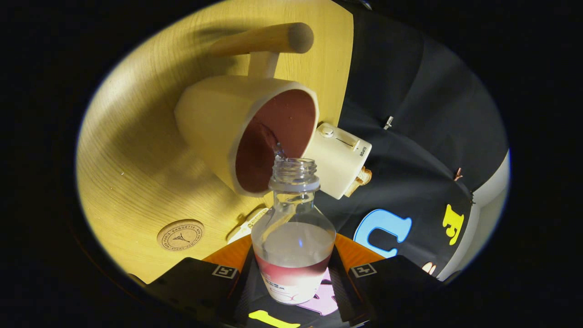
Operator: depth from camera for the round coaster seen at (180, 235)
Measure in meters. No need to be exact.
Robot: 0.17
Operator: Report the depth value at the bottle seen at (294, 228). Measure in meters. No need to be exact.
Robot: 0.09
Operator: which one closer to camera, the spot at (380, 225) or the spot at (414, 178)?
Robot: spot at (380, 225)
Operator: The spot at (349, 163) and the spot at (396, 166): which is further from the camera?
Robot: spot at (396, 166)
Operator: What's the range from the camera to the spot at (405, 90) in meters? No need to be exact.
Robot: 0.61
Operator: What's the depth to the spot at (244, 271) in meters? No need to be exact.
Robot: 0.07
